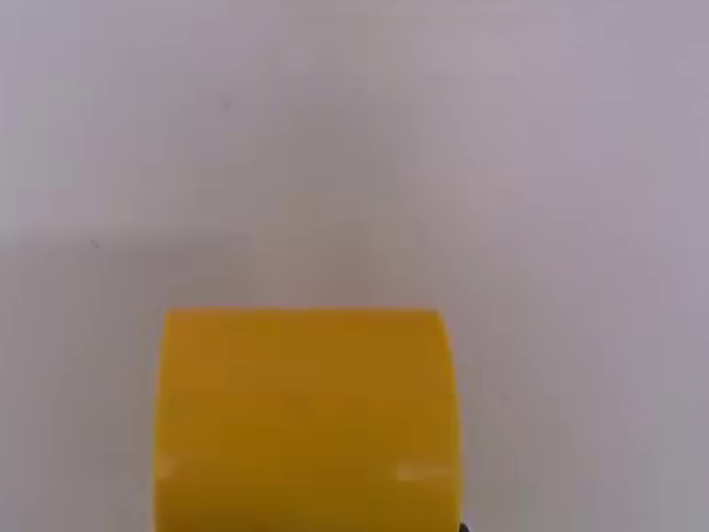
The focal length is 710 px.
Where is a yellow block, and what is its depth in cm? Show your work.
Pixel: (307, 425)
Edge pixels: (155, 524), (458, 524)
Size in pixels = 458 − 155 = 303 px
Actual size ≈ 3.3 cm
Distance from the camera = focal length × actual size ÷ size in pixels = 710 × 3.3 ÷ 303 = 7.7 cm
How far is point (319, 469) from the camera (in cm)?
7.6
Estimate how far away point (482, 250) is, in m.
0.11
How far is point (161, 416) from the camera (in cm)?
7.8
